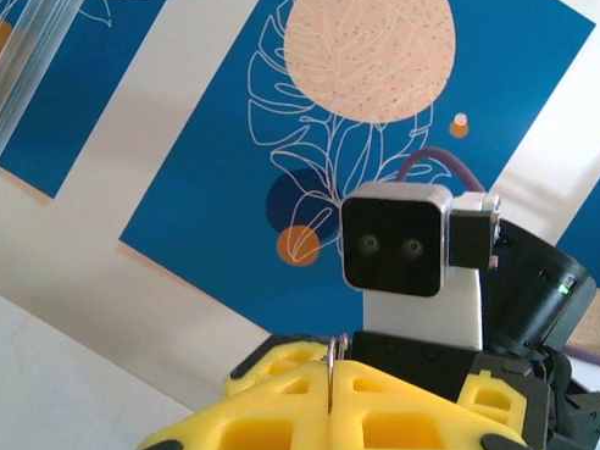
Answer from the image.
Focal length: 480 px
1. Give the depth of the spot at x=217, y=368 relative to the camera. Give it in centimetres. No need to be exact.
72 cm
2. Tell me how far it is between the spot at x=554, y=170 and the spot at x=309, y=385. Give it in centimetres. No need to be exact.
68 cm
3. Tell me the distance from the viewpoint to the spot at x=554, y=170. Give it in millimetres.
655 mm
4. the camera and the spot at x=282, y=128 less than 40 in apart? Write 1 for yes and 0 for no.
1
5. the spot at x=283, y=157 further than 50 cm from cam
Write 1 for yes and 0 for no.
1
